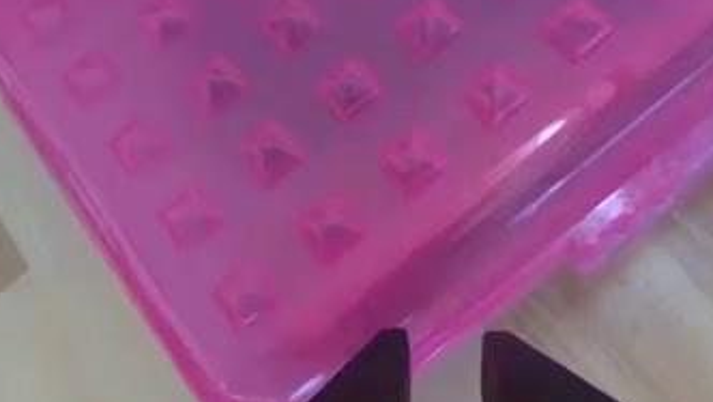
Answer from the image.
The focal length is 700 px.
For the spot at (x=256, y=218) and the spot at (x=467, y=353), which is farther from the camera?

spot at (x=467, y=353)

For this image, determine the depth of the spot at (x=220, y=400). (Unit: mm) Just the number.

111

What's the depth of the spot at (x=467, y=173) in this frame? (Unit: mm) Just the number.

112

Could you estimate how far the spot at (x=179, y=332) is from the camera? (Unit: mm) Just the number.

114

From the camera's point of view, is the spot at (x=71, y=254) more than 400 millimetres away?

no

Tell me the distance from the viewpoint to the spot at (x=636, y=123). (Unit: mm) Just the number.

111

What distance separates the spot at (x=467, y=173) from the spot at (x=71, y=254)? (Unit: mm) Just the number.

127

